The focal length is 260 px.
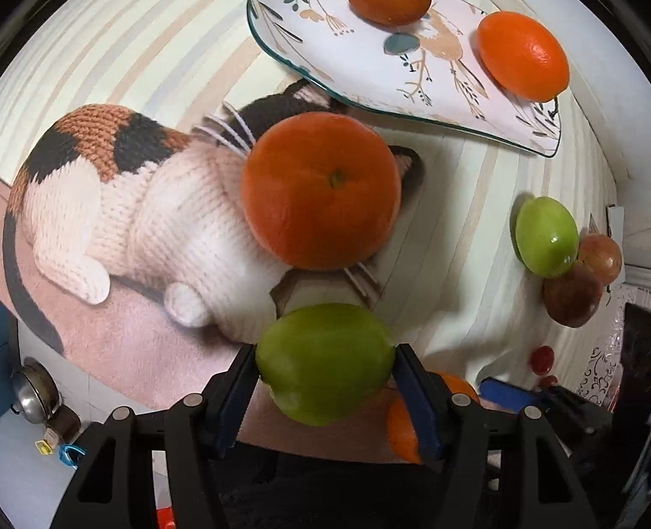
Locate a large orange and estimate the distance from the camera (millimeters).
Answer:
(319, 189), 80 millimeters

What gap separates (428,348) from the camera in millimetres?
155

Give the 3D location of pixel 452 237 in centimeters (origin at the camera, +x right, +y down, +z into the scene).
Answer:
(8.1, -1.8, 15.2)

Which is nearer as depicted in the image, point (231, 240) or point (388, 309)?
point (231, 240)

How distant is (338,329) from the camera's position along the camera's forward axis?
10.0cm

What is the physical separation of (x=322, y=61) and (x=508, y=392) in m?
0.25

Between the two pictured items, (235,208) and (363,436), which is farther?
(363,436)

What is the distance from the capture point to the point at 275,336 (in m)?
0.10

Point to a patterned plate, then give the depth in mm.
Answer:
(364, 66), 122 mm

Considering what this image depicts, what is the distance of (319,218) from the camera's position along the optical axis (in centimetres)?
8.3

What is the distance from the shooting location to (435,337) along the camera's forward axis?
15.5 cm

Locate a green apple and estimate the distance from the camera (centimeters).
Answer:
(324, 363), 9.3 centimeters

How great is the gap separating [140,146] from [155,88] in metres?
0.04

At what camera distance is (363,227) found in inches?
3.46

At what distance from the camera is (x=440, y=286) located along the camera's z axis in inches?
6.01

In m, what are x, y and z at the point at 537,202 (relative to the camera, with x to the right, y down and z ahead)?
(0.150, -0.046, 0.138)

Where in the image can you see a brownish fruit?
(602, 258)

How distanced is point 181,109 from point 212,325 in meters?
0.12

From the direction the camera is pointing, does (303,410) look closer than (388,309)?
Yes

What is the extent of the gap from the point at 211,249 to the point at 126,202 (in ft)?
0.19

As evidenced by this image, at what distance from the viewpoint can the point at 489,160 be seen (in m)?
0.16
